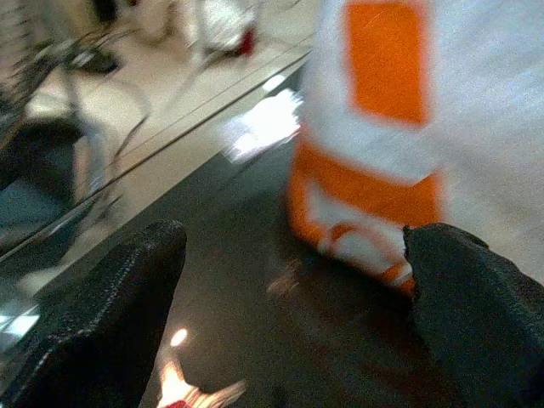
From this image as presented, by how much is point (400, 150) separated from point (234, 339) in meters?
0.15

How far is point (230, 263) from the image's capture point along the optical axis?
0.25 metres

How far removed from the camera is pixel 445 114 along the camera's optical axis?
0.13 metres

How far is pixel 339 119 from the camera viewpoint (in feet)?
0.54

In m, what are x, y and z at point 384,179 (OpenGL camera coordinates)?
(0.053, 0.010, -0.163)

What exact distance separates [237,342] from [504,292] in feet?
0.60

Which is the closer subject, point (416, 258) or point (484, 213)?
point (416, 258)

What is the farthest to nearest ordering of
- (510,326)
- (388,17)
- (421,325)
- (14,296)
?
1. (14,296)
2. (388,17)
3. (421,325)
4. (510,326)

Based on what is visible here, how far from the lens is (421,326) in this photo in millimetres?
92

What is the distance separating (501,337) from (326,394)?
0.17 metres

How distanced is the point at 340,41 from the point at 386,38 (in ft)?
0.07

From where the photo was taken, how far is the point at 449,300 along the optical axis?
8.1cm

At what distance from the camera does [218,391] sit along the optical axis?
20.1 cm

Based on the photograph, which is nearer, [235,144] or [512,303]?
[512,303]

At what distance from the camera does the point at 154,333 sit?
0.253 feet

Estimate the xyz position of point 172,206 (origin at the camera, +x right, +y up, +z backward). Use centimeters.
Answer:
(-8.1, -0.5, -27.8)

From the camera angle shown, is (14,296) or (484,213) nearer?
(484,213)

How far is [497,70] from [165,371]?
0.22 meters

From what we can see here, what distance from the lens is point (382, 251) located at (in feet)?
0.62

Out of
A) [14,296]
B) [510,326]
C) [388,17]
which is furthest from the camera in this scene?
[14,296]

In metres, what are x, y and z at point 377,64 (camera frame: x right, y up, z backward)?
(0.043, 0.056, -0.141)

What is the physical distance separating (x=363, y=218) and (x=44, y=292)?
21.5 cm

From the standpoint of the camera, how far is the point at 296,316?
0.23 metres
